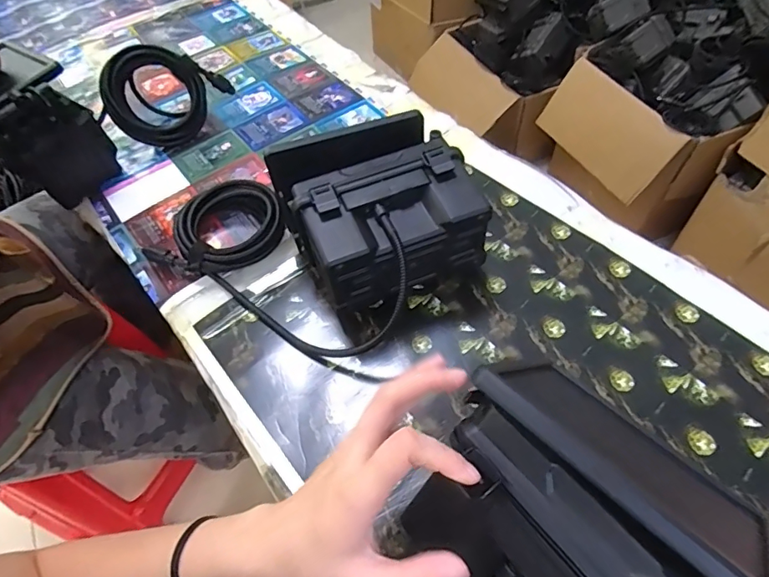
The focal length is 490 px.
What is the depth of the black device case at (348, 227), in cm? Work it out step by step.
Endpoints: (288, 229), (464, 162)
Real span ≈ 18.9 cm
Span in pixels = √((464 − 288)² + (229 − 162)²) = 188 px
Distance from the camera = focal length × real span / span in pixels = 490 × 18.9 / 188 = 49.3 cm
